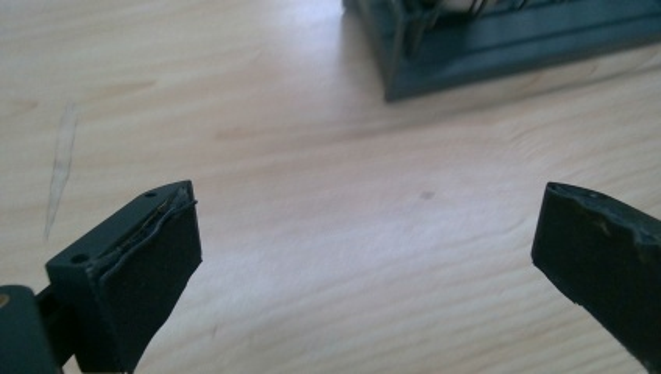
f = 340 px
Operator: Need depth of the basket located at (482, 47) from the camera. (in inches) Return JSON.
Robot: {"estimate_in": 8.7}
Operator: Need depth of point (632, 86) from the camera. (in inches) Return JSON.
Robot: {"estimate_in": 8.7}
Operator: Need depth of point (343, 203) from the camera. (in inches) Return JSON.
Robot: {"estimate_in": 7.1}
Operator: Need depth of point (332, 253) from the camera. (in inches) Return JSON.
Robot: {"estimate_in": 6.7}
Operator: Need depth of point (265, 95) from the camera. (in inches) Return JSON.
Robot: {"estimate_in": 8.4}
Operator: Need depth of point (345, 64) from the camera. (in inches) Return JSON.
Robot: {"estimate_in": 8.9}
